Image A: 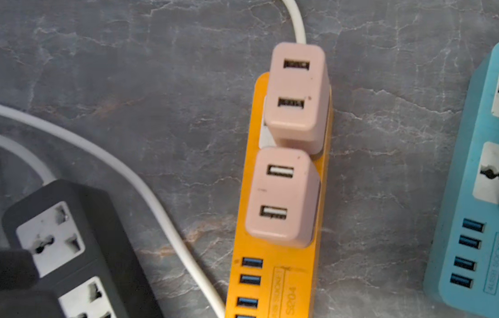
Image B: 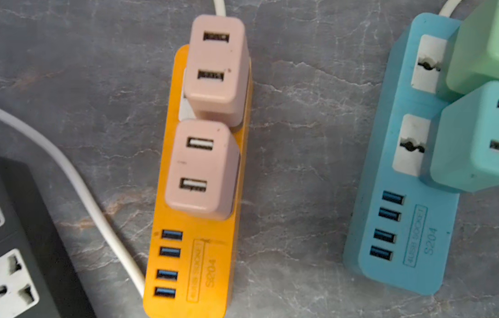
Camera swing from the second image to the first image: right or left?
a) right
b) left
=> b
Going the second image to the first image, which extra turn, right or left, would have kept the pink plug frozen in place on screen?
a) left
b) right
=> b
